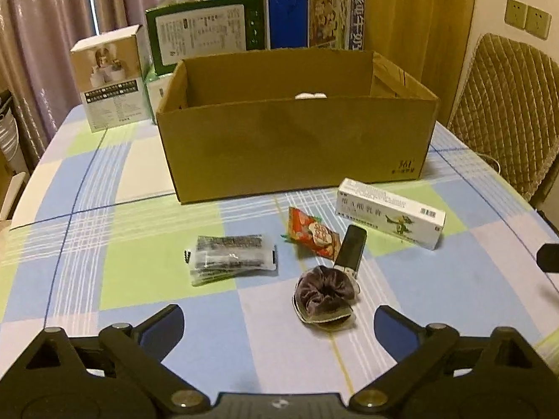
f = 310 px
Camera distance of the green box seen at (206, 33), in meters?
0.451 meters
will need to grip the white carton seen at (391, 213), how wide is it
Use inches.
1.8 inches
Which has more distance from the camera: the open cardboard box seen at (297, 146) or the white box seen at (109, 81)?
the white box
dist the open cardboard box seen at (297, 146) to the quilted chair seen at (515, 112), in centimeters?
79.3 centimeters
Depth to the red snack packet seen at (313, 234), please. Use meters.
0.315 meters
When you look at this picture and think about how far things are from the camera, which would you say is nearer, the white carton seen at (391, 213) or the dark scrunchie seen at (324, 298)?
the dark scrunchie
